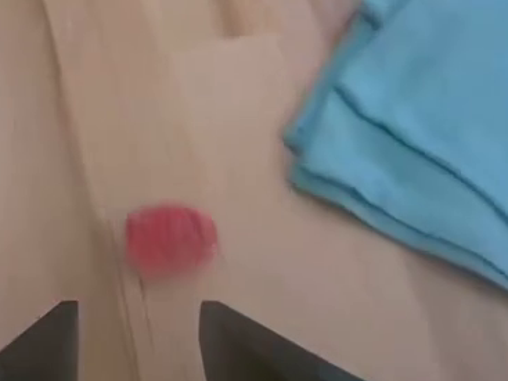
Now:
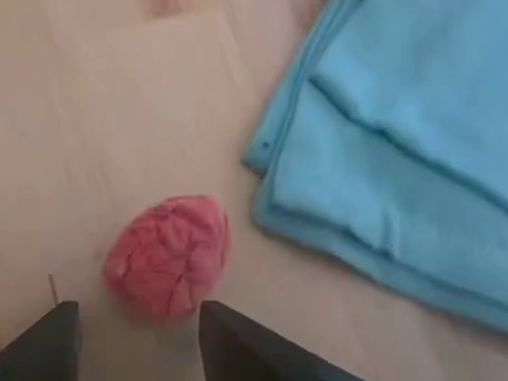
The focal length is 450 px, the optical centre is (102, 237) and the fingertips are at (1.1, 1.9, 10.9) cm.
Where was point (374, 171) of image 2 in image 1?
[376, 152]
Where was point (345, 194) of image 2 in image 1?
[354, 167]
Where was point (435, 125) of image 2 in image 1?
[423, 123]
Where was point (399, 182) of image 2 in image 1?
[394, 161]
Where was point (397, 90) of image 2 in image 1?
[396, 97]
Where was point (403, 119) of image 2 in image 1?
[397, 119]
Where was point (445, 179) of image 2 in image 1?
[426, 161]
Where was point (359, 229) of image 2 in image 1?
[363, 190]
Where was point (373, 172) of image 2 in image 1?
[375, 153]
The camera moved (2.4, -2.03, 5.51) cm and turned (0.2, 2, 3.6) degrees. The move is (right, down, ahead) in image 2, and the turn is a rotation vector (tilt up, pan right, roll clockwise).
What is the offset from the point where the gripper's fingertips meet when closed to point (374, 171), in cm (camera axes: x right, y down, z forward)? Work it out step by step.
In image 1: (376, 152)
Lens distortion: small
With the camera's turn undone = (376, 152) rotated by (-0.2, -2, -3.6) degrees = (349, 139)
Disparity in y = 139 - 171 = -32 px
Pixels from centre = 139 - 237 = -98 px
Depth = (focal length * move down - pixels from centre * move ahead) / disparity = (450 * (-2.03) - (-98) * 5.51) / (-32) = (-913.5 - (-539.98)) / (-32) = -373.52 / (-32) = 11.7 cm
Right of the camera = (x - centre x) * depth / focal length = (374 - 102) * 11.7 / 450 = 7.1 cm
Down from the camera = (y - centre y) * depth / focal length = (171 - 237) * 11.7 / 450 = -1.7 cm
From the fingertips = (right, down, depth) - fingertips = (7.1, -1.7, 11.7) - (1.1, 1.9, 10.9) = (6.0, -3.6, 0.8) cm
Would the fingertips close on that exact spot? no
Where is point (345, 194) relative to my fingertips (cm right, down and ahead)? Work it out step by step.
In image 1: (354, 167)
Lens distortion: small
With the camera's turn undone = (354, 167) rotated by (-0.2, -2, -3.6) degrees = (329, 155)
Disparity in y = 155 - 194 = -39 px
Pixels from centre = 155 - 237 = -82 px
Depth = (focal length * move down - pixels from centre * move ahead) / disparity = (450 * (-2.03) - (-82) * 5.51) / (-39) = (-913.5 - (-451.82)) / (-39) = -461.68 / (-39) = 11.8 cm
Right of the camera = (x - centre x) * depth / focal length = (345 - 102) * 11.8 / 450 = 6.4 cm
Down from the camera = (y - centre y) * depth / focal length = (194 - 237) * 11.8 / 450 = -1.1 cm
From the fingertips = (right, down, depth) - fingertips = (6.4, -1.1, 11.8) - (1.1, 1.9, 10.9) = (5.3, -3.0, 0.9) cm
Would the fingertips close on that exact spot? no
